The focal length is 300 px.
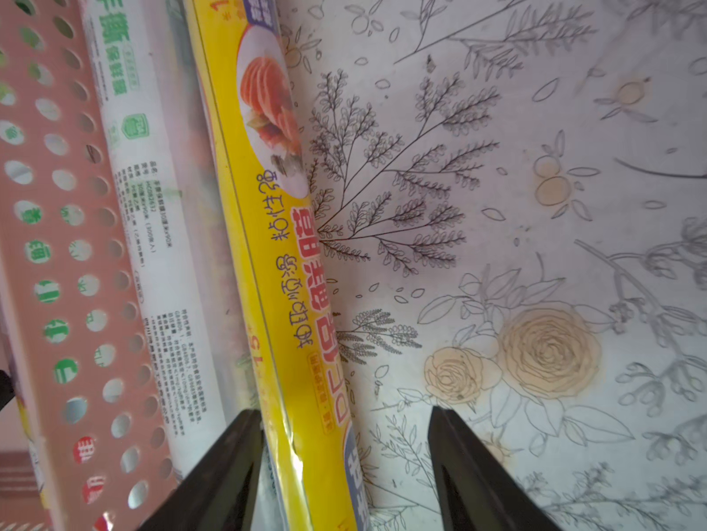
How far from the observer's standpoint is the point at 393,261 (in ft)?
0.485

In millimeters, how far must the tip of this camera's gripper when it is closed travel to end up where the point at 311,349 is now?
36

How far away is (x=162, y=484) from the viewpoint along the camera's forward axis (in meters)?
0.133

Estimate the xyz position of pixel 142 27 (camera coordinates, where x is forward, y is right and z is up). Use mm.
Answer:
(123, -91, 95)

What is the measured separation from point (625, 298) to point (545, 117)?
0.078m

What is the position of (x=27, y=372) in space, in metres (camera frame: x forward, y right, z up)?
(0.100, -0.114, -0.035)

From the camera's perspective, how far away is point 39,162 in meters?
0.114

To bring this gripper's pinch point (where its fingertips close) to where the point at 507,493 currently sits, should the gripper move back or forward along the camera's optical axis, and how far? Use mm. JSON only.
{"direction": "back", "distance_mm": 36}

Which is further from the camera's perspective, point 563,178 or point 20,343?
point 563,178

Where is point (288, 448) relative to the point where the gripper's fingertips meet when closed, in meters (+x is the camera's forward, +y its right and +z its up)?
(0.027, -0.024, -0.021)

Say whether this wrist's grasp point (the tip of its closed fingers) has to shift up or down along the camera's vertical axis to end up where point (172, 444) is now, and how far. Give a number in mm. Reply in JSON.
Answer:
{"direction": "down", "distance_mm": 24}

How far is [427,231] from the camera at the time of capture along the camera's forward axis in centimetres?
14.3

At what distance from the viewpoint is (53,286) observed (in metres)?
0.111

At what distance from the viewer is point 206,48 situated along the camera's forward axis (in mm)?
119

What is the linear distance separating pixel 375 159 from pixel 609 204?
0.099m

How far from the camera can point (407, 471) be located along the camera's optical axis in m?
0.155

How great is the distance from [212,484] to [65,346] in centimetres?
9.2

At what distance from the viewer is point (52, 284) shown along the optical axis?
0.364 ft

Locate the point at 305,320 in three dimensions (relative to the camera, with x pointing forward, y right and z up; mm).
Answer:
(124, -20, -21)

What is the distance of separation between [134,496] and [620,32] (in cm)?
26.4

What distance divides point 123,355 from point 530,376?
18.1 cm

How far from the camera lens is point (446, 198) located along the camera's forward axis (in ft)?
0.458

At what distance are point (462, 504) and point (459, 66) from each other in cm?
15.1

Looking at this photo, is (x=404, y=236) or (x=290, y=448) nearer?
(x=290, y=448)
